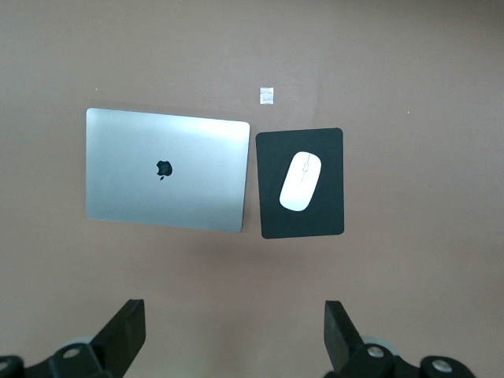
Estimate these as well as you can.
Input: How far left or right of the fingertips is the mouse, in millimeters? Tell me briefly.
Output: From here, 100 millimeters right.
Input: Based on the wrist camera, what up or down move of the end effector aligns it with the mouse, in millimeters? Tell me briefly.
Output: Shift 51 millimeters up to line up.
